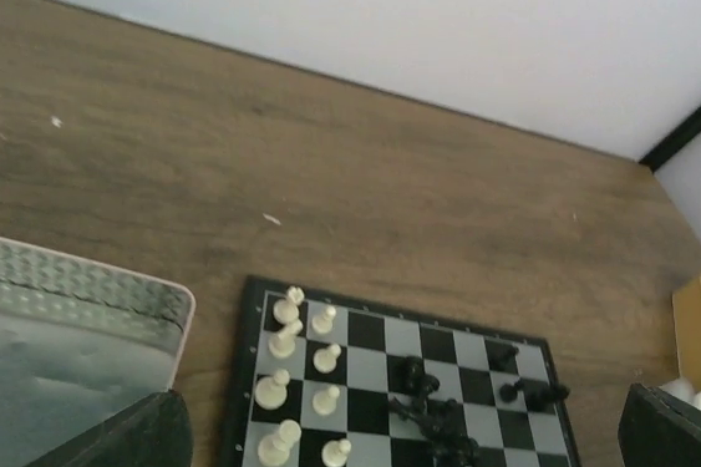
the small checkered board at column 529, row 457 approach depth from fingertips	19.9 cm.
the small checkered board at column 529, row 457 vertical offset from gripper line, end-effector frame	Down: 23.8 cm.
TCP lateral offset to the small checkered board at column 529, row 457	Right: 9.7 cm.
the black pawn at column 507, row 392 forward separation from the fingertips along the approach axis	23.7 cm.
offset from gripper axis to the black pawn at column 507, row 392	Right: 8.4 cm; down: 20.8 cm.
